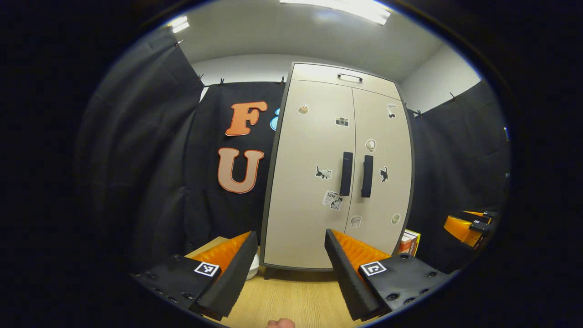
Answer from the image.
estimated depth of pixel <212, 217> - 837 millimeters.
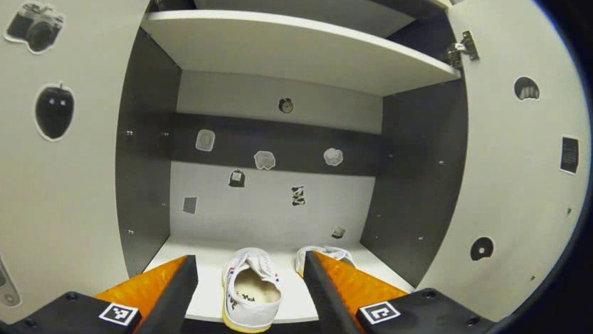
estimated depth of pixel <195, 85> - 412 millimeters.
